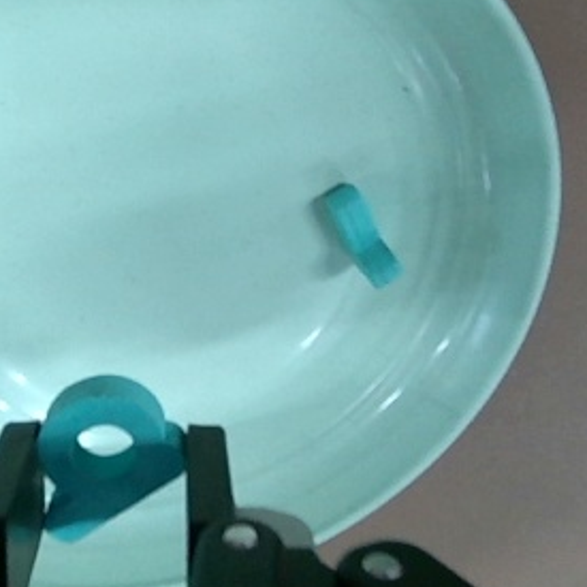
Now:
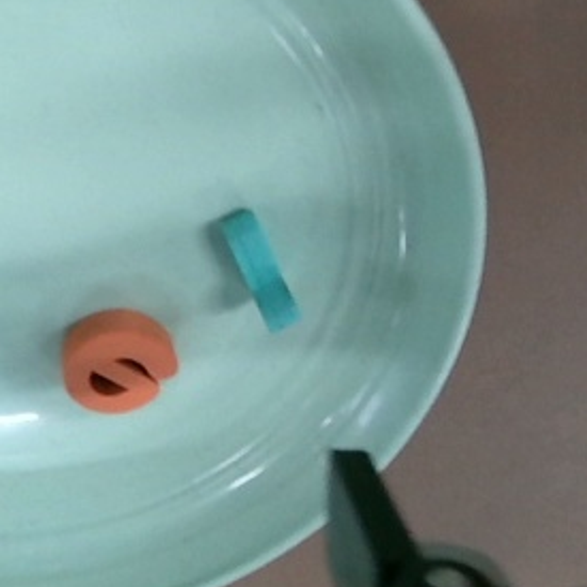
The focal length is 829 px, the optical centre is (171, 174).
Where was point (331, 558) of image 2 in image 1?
on the gripper
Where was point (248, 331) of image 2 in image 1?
[352, 293]
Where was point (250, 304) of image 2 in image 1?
[353, 268]
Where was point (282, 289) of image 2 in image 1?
[383, 249]
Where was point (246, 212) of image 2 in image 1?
[346, 185]
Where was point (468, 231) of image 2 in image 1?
[543, 181]
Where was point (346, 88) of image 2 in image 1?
[429, 70]
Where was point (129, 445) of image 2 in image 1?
[253, 408]
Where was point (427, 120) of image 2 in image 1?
[502, 88]
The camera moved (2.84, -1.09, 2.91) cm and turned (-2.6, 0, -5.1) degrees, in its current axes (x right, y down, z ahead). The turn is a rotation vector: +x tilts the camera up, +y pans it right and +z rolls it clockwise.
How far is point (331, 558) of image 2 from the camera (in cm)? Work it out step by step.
Match in image 1: it moves with the camera, so can't triangulate
Depth ≈ 14.6 cm
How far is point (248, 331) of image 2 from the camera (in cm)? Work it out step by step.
Match in image 1: (352, 293)
Lens distortion: small
Without the rotation = (352, 293) rotated by (2.6, 0, 5.1) degrees = (341, 270)
Shift in x = 341 - 248 = 93 px
Pixels from centre = 341 - 171 = 170 px
Depth = (focal length * move right - pixels from centre * move ahead) / shift = (829 * 2.84 - 170 * 2.91) / 93 = (2354.36 - 494.7) / 93 = 1859.66 / 93 = 20.0 cm
